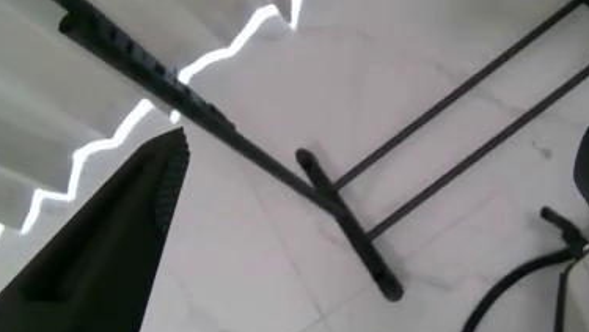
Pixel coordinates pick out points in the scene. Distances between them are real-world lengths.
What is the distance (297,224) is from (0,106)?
769 millimetres

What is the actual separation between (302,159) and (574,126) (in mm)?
583

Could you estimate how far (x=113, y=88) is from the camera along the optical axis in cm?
135.0

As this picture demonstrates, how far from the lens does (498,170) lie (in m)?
1.01

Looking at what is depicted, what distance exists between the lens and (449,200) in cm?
103.0

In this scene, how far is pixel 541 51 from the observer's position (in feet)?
3.45

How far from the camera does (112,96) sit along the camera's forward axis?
138.4cm

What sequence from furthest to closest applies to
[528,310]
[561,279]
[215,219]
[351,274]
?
[215,219] > [351,274] > [528,310] > [561,279]

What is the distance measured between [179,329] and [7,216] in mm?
640

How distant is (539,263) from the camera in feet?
3.01

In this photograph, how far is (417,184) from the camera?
3.527 ft

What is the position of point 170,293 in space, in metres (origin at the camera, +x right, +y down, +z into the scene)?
(-0.292, 0.304, 1.250)

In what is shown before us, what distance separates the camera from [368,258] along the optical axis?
102.9cm

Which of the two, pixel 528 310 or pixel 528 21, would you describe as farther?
pixel 528 21

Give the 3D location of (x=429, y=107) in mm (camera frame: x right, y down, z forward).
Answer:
(304, -130, 1122)

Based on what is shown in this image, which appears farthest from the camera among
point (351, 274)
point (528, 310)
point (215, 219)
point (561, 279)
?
point (215, 219)

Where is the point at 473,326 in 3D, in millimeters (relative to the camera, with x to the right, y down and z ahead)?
(336, 301, 932)

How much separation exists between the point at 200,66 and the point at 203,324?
691 mm

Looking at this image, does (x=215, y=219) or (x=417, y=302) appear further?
(x=215, y=219)

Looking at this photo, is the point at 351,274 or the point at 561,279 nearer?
the point at 561,279

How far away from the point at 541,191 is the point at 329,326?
0.51 metres

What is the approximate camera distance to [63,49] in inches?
46.91

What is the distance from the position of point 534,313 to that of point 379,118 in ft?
1.72
